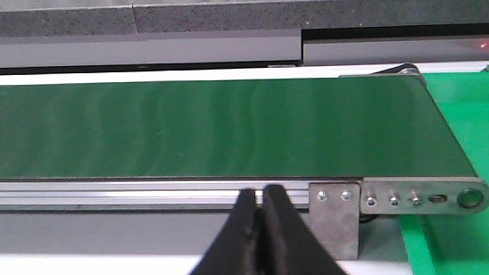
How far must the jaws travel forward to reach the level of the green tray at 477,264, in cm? 14.8 centimetres.
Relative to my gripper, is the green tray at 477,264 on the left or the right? Right.
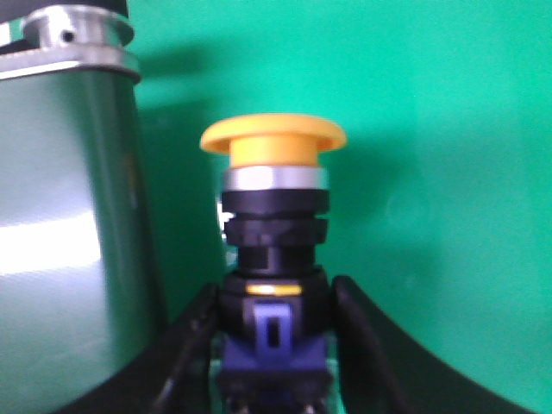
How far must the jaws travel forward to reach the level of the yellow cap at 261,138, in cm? 0.7 centimetres.
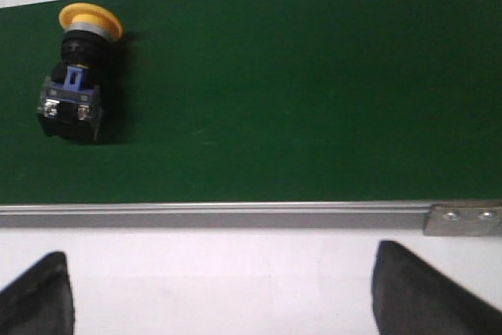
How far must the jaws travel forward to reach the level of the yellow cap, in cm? 20.3 centimetres.
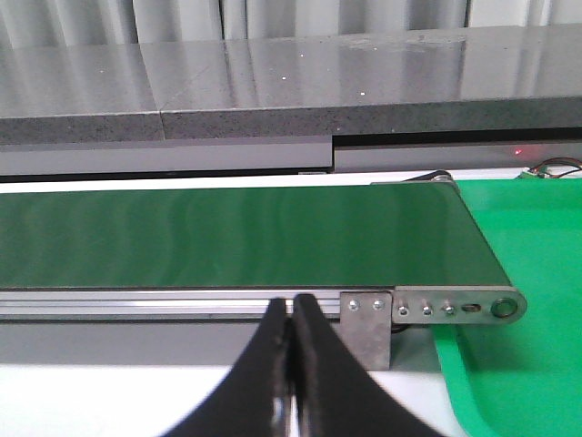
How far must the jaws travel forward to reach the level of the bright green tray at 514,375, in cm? 14.9 centimetres.
